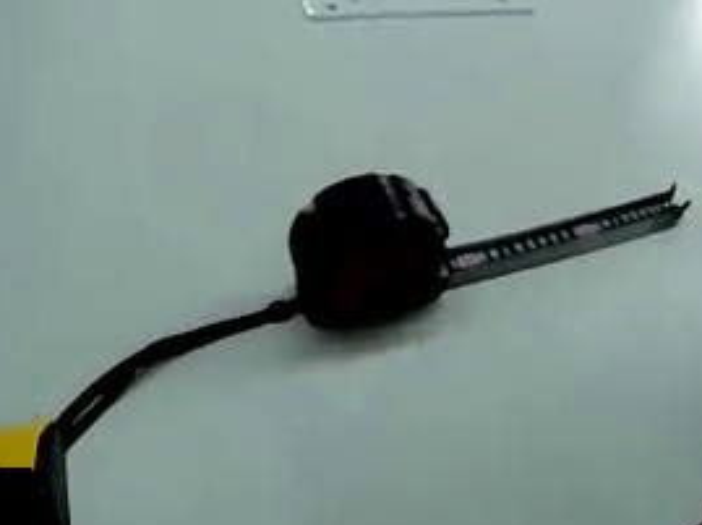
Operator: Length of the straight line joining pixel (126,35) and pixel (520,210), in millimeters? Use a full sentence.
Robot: A straight line from pixel (126,35) to pixel (520,210) would be 416 millimeters long.
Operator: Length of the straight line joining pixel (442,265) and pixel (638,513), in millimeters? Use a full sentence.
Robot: A straight line from pixel (442,265) to pixel (638,513) would be 179 millimeters long.
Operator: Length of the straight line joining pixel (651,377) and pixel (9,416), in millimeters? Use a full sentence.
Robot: A straight line from pixel (651,377) to pixel (9,416) would be 374 millimeters long.
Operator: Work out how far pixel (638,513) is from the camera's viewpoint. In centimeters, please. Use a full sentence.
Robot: In this image, the depth of pixel (638,513) is roughly 25 centimeters.
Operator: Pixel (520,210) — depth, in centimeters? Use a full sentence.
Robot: Pixel (520,210) sits 38 centimeters from the camera.
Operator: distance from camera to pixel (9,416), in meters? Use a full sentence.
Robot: Pixel (9,416) lies at roughly 0.27 meters from the camera.
